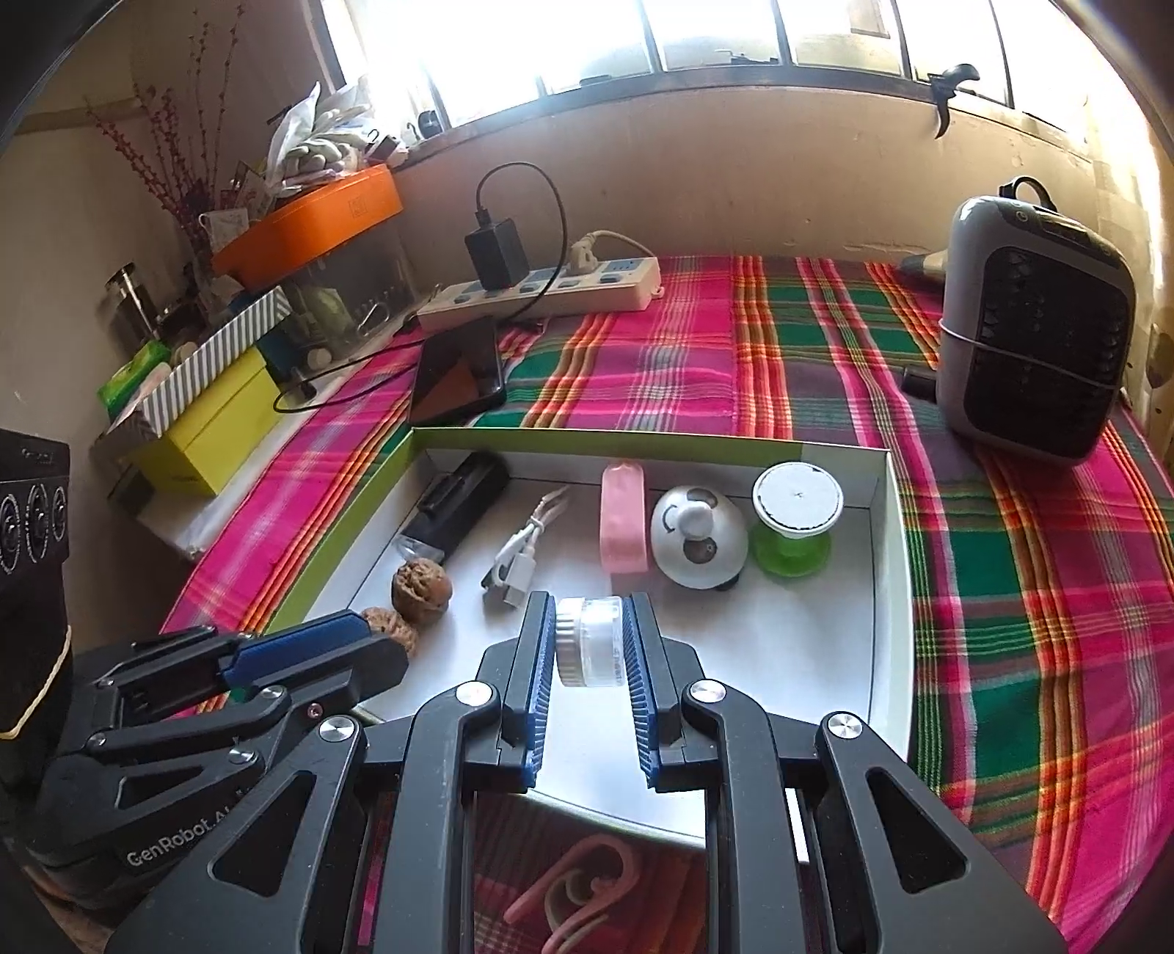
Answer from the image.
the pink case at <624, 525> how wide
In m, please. Around 0.018 meters across.
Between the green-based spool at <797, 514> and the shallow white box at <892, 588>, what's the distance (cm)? Just about 4.4 centimeters.
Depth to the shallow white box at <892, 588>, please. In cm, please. Depth: 12.6 centimeters.
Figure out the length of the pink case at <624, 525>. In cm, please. I make the pink case at <624, 525> about 4.9 centimeters.
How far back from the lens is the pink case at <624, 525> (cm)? It's 17.5 centimeters away.
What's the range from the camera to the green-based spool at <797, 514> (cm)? Somewhere near 14.6 centimeters.
